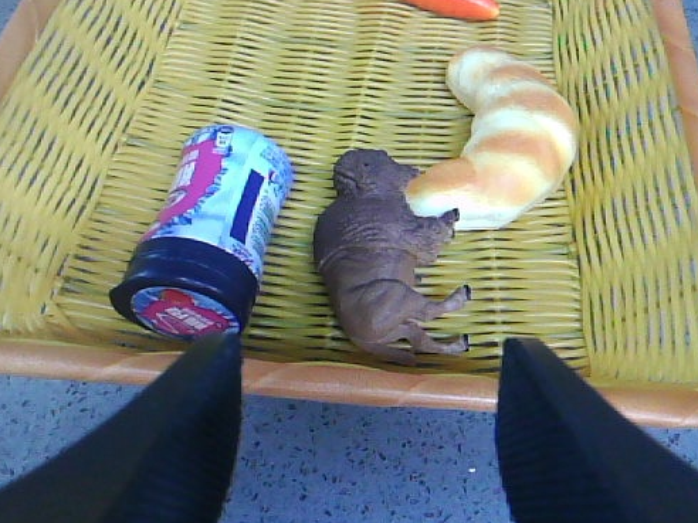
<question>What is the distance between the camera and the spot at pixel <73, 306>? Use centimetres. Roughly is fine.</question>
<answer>It's 28 centimetres away.</answer>
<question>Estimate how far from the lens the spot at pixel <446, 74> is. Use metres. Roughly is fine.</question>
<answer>That's 0.36 metres.</answer>
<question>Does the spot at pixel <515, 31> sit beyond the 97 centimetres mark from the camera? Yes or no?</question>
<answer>No</answer>
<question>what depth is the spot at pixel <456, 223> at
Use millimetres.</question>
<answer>The spot at pixel <456, 223> sits about 299 millimetres away.</answer>
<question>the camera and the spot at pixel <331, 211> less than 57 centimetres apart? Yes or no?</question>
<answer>Yes</answer>
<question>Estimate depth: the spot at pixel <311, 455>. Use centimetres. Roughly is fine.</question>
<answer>The depth is 28 centimetres.</answer>
